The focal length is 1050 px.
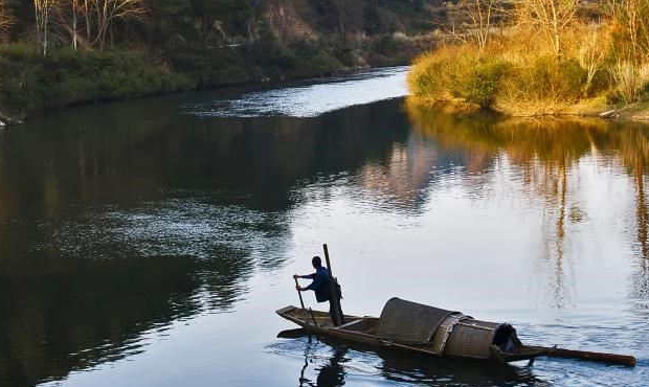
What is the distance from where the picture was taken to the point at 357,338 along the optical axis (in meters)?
17.5

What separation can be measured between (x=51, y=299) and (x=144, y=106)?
1956 inches

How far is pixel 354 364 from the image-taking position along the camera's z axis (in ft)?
56.4

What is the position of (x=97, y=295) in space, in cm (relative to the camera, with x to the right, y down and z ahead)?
(-475, 213, 2200)

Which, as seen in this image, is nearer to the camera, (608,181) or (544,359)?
(544,359)

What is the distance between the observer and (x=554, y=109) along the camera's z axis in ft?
181

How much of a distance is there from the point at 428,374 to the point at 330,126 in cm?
3859

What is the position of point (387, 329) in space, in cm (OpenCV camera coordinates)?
(100, 217, 1708)

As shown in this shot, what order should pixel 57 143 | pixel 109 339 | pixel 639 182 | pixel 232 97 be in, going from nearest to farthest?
1. pixel 109 339
2. pixel 639 182
3. pixel 57 143
4. pixel 232 97

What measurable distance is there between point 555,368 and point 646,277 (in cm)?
615

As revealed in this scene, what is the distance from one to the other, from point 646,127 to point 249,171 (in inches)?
750

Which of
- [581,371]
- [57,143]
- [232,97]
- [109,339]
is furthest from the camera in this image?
[232,97]

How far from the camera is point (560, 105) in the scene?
5498 cm

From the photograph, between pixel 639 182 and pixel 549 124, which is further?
pixel 549 124

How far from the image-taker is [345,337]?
17.7 metres

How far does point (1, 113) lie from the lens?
59048mm

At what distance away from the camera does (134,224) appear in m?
29.3

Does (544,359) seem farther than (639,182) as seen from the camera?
No

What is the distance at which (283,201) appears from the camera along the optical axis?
108 ft

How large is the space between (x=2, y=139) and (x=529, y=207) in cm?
3021

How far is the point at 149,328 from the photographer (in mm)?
19684

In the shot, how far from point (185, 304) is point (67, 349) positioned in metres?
3.22

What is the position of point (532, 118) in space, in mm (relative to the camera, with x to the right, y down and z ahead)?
(10668, -3879, 54519)
